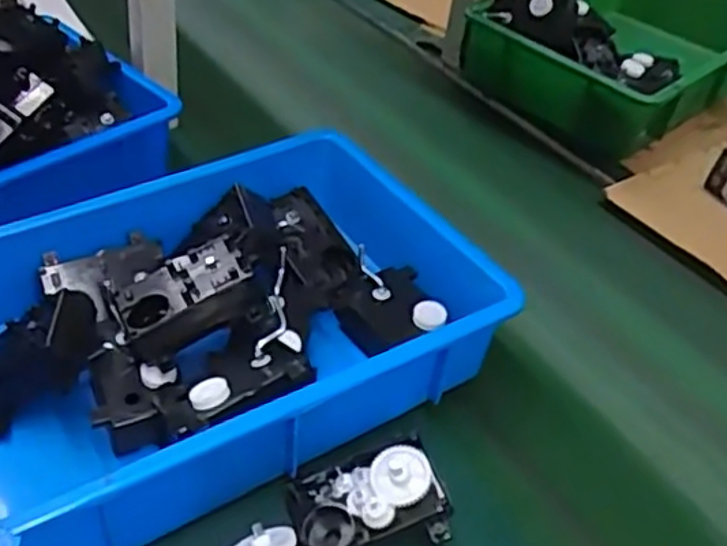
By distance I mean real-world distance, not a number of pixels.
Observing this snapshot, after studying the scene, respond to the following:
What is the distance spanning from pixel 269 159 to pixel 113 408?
0.864 feet

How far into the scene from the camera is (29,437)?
1.923ft

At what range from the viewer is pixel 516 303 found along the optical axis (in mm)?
608

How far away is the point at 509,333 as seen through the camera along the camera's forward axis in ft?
2.37

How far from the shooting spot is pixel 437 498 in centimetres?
53.6

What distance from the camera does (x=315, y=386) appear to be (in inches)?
20.78

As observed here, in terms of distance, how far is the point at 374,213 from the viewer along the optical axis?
0.70m

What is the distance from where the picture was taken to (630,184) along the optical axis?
2.922ft

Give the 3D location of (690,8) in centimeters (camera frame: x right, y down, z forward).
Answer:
(46.0, -37.3, 115.1)

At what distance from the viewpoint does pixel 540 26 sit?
38.26 inches

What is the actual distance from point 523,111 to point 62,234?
0.60 metres

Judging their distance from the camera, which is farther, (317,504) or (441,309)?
(441,309)

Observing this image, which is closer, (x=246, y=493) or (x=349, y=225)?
(x=246, y=493)

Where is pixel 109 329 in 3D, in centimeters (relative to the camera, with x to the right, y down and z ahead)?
(-19.8, 4.4, 61.4)

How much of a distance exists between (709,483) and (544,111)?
1.566 feet

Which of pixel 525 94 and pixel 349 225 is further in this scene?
pixel 525 94

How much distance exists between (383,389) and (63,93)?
40.5 centimetres

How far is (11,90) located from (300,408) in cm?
39.9

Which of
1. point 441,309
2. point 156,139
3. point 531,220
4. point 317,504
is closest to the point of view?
point 317,504

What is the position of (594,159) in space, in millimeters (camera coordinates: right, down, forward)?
(261, -130, 928)

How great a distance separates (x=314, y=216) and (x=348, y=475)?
247mm

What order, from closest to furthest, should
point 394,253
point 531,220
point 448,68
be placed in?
point 394,253 < point 531,220 < point 448,68

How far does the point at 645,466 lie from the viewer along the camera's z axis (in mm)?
666
